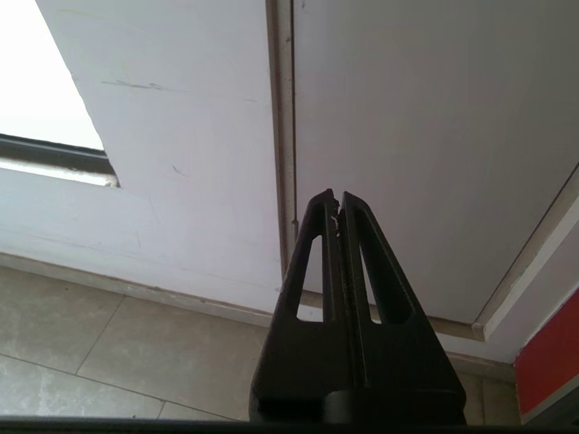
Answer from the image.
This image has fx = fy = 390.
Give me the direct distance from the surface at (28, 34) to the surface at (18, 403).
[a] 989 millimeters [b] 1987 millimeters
[a] 989 millimeters
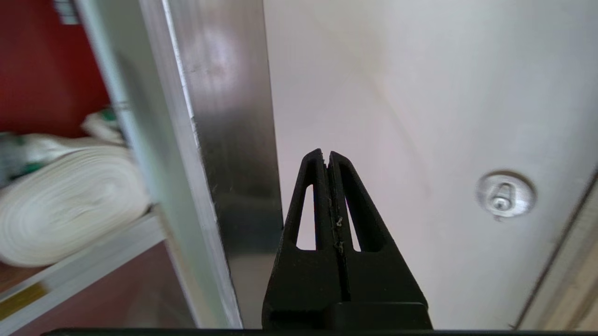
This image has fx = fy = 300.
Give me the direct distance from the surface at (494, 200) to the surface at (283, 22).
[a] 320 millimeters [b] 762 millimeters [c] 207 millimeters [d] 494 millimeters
[a] 320 millimeters
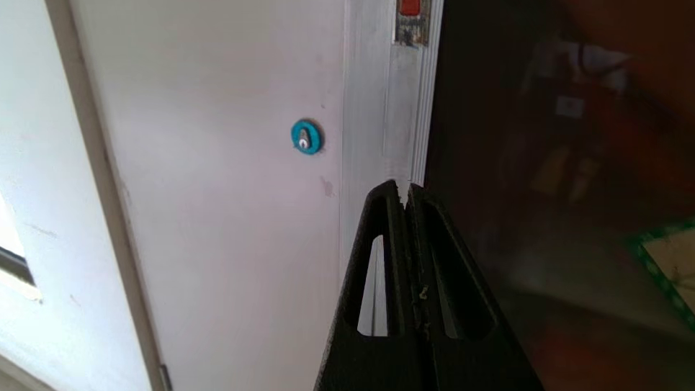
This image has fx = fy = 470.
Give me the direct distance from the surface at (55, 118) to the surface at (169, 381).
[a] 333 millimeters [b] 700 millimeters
[b] 700 millimeters
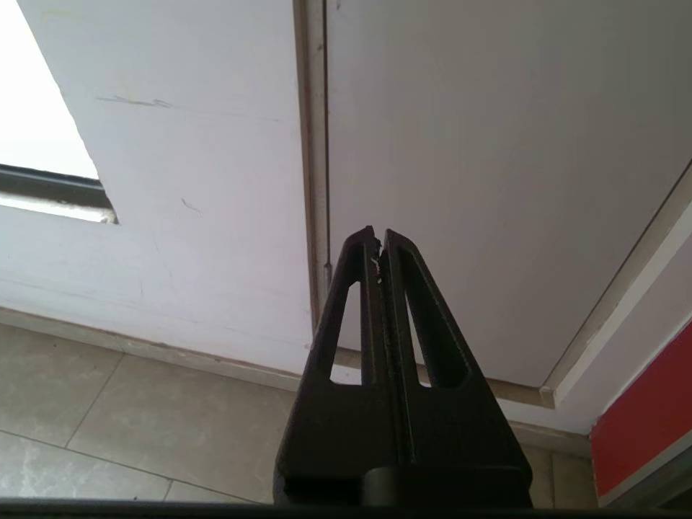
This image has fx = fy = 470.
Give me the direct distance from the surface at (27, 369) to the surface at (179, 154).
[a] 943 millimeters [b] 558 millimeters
[a] 943 millimeters
